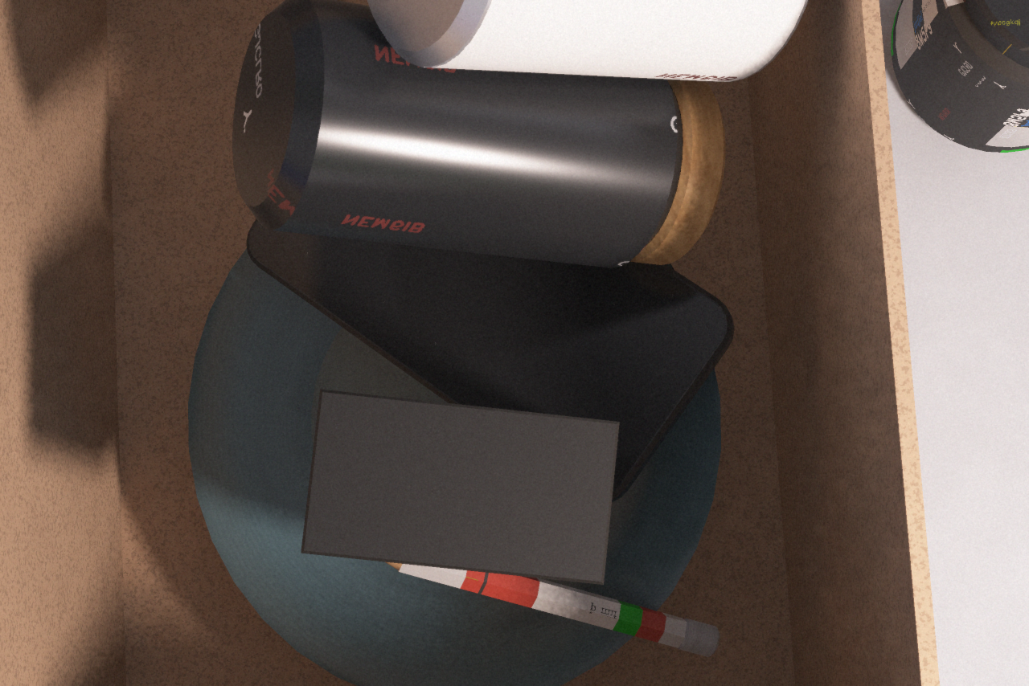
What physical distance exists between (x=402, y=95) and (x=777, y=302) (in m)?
0.219

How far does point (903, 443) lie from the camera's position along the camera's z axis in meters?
0.466

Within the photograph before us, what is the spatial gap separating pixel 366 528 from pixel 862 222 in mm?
161

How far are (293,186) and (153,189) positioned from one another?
22.5cm

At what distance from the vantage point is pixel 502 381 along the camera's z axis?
0.582 m

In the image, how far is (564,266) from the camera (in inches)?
23.03

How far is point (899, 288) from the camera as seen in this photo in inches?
18.55

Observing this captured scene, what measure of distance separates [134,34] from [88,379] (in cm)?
15.0

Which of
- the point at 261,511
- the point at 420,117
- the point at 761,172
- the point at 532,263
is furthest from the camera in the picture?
the point at 761,172

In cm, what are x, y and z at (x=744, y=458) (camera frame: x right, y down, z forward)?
(8.8, 4.4, 68.2)

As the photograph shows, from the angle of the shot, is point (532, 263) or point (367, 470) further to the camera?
point (532, 263)

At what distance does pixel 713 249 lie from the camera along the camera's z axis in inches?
27.29

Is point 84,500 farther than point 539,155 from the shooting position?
Yes

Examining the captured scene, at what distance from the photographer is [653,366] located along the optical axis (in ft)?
1.874

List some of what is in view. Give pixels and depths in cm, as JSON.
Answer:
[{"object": "pencil", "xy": [578, 606], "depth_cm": 57.8}, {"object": "jar", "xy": [467, 149], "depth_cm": 49.8}]

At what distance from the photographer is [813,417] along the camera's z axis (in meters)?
0.597

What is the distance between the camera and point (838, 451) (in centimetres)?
55.5

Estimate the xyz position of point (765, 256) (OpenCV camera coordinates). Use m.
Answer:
(0.096, -0.033, 0.682)
